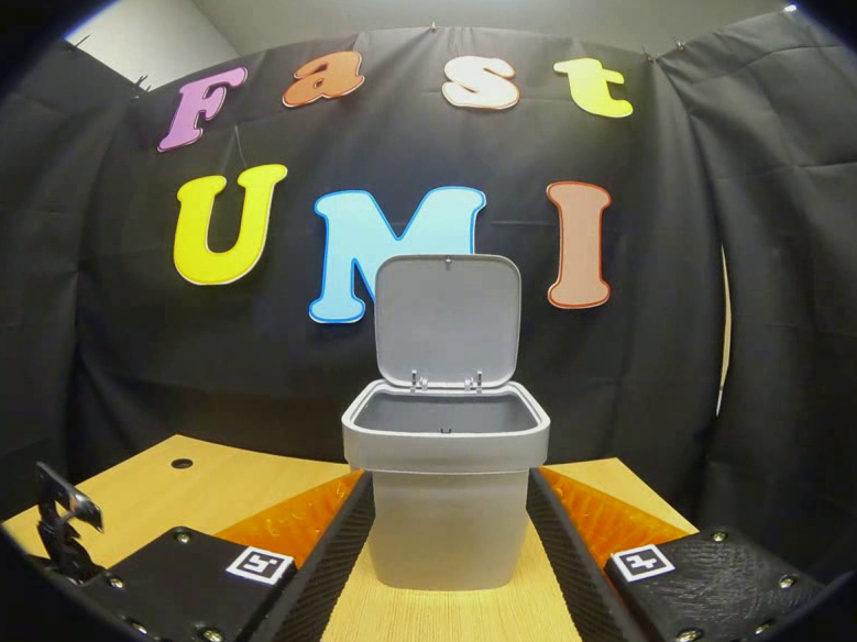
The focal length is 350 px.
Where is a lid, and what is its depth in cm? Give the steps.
Pixel: (443, 295)
Endpoints: (375, 320), (518, 320)
Size in pixels = 518 - 375 = 143 px
True size ~ 19.0 cm
Distance from the camera = focal length * true size / size in pixels = 350 * 19.0 / 143 = 46.5 cm
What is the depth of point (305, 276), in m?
0.647
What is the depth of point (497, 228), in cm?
65.2
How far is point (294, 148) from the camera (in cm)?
62.9
